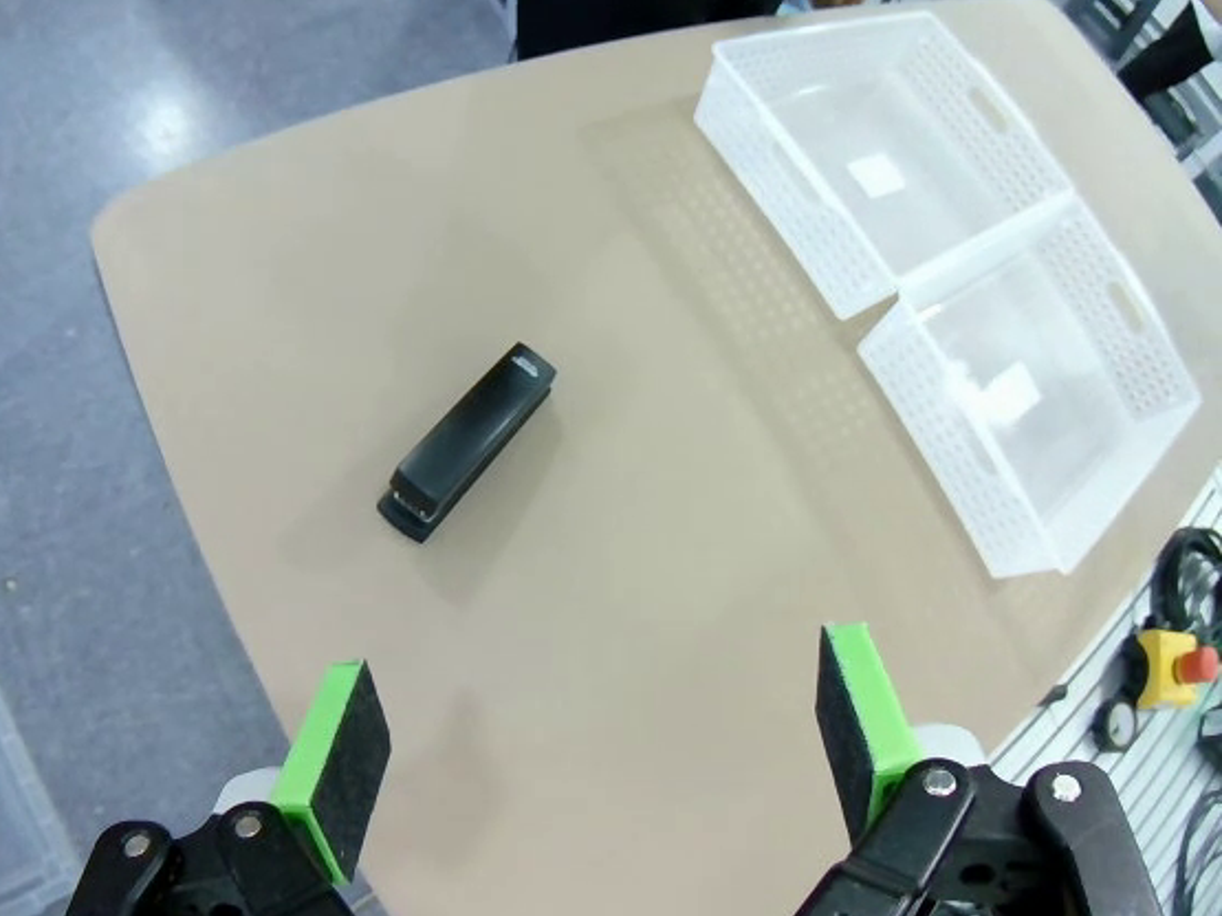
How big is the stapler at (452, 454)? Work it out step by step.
Actual size ≈ 12.0 cm
Edges: (392, 526), (537, 354)
Size in the image = √((537 − 392)² + (526 − 354)²) = 225 px
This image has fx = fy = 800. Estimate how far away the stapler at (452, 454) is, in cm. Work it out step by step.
Depth = focal length × actual size / size in the image = 800 × 12.0 / 225 = 42.7 cm
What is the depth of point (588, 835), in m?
0.388
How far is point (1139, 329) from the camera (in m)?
0.537
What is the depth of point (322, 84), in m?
1.675
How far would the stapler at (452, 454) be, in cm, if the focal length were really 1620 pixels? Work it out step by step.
Depth = focal length × actual size / size in the image = 1620 × 12.0 / 225 = 86.4 cm
